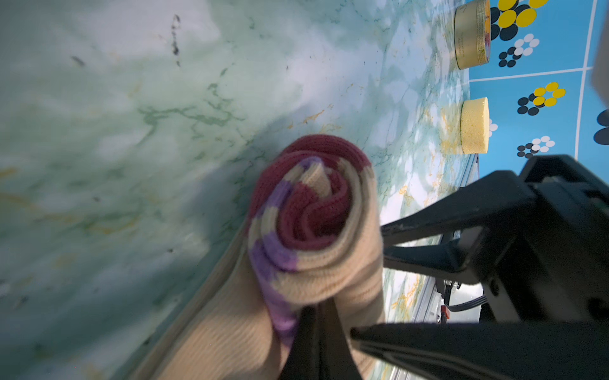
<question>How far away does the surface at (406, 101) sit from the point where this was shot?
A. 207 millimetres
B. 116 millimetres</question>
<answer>A. 207 millimetres</answer>
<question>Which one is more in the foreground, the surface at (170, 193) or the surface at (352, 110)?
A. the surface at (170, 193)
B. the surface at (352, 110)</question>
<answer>A. the surface at (170, 193)</answer>
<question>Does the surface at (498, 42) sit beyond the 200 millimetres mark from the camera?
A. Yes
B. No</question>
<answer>A. Yes</answer>
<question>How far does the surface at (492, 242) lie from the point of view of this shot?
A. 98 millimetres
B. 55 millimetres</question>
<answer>A. 98 millimetres</answer>
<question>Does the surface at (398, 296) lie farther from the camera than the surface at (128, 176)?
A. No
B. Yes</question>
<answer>B. Yes</answer>
